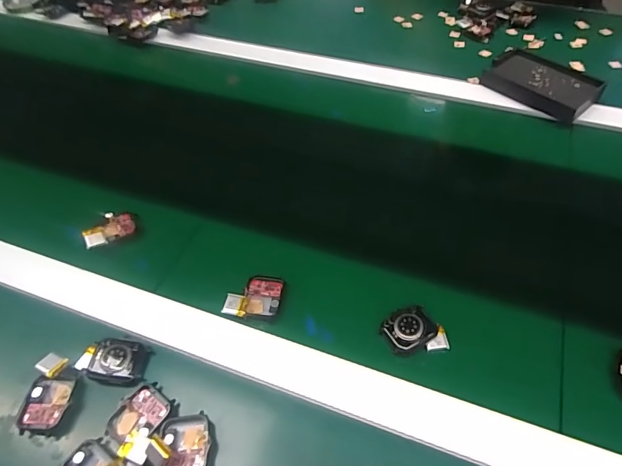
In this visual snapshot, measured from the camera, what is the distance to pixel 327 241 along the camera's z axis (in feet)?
2.336

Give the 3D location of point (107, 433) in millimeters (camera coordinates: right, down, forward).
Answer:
(-156, 154, 337)

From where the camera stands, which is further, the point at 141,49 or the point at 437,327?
the point at 141,49

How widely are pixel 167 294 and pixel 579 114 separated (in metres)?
0.543

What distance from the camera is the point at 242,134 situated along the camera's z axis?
0.612 meters

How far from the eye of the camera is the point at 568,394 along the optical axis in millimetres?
340

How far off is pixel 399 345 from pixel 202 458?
0.575 ft

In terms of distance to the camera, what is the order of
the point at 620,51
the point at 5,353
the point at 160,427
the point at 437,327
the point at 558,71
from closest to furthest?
the point at 160,427, the point at 437,327, the point at 5,353, the point at 558,71, the point at 620,51

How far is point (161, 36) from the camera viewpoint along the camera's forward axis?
713mm

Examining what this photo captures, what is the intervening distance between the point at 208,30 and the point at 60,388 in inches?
23.72

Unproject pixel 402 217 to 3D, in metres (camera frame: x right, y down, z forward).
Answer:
(0.160, -0.027, 0.747)

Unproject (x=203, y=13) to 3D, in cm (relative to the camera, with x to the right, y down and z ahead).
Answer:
(-18.4, -37.8, 74.9)

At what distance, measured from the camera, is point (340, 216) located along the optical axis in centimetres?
71.6

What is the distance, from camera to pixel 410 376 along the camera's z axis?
393 millimetres

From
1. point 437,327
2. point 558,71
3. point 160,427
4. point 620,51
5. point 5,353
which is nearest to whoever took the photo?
point 160,427

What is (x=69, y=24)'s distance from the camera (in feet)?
2.461

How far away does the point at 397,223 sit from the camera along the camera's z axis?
0.744 metres

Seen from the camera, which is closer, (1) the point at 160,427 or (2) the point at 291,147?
(1) the point at 160,427

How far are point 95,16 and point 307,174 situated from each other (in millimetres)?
450

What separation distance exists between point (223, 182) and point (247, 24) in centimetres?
32.4

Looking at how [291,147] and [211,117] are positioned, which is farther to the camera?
[291,147]

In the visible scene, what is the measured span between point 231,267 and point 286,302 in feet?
0.288

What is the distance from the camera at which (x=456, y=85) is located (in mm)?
608
